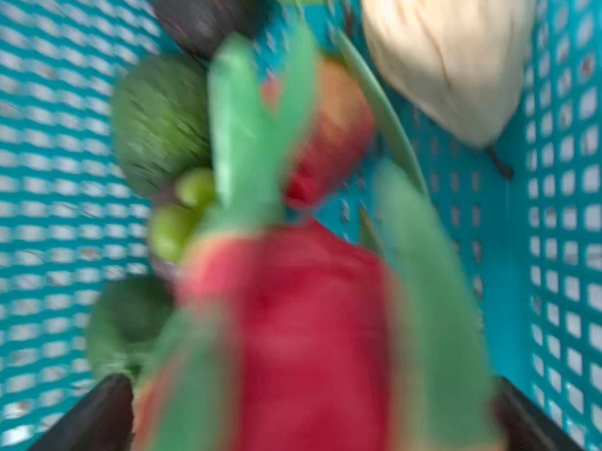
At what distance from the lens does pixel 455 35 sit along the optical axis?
125 millimetres

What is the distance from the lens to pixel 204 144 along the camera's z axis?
192 mm

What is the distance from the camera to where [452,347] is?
0.086 metres

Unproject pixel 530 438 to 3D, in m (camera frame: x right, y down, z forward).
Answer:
(0.044, 0.038, 0.079)

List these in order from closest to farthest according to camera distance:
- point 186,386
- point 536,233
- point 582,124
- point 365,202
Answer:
point 186,386, point 582,124, point 536,233, point 365,202

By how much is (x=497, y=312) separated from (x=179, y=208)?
0.148m

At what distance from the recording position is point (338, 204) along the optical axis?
0.199 metres

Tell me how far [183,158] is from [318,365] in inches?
5.47

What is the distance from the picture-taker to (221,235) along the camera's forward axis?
98 mm

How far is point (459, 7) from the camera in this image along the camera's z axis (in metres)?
0.122

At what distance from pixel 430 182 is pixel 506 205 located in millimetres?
33

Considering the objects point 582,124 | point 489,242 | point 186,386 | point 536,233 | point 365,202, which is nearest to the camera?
point 186,386

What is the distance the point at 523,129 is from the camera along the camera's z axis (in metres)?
0.158

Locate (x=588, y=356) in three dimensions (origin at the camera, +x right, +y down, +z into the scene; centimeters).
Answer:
(8.6, 3.6, 11.9)

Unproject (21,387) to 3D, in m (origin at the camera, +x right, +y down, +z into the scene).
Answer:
(-0.127, 0.067, 0.188)

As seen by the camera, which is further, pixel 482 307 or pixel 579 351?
pixel 482 307

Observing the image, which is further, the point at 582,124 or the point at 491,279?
the point at 491,279

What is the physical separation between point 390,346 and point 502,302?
0.111 m

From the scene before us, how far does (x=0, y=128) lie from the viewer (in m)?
0.173

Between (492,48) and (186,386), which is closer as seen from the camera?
(186,386)

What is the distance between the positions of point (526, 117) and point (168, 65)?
0.165 metres

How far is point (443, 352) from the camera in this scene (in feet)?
0.280

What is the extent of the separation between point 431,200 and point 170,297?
0.130 meters
